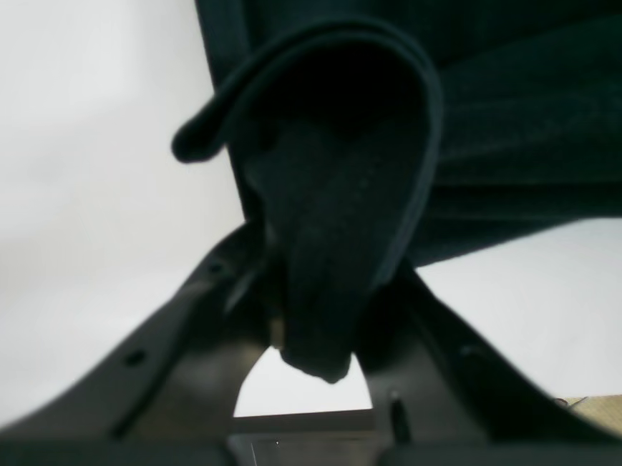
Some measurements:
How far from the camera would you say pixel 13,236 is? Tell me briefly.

Looks like 7.4 in.

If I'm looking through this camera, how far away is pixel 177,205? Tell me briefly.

It's 6.6 in away.

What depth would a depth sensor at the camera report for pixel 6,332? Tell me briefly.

8.1 in.

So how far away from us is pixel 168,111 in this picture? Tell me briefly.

Somewhere near 6.1 in.

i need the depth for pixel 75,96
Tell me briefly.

That's 6.3 in.

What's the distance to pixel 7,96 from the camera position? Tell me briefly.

The camera is 6.5 in from pixel 7,96.

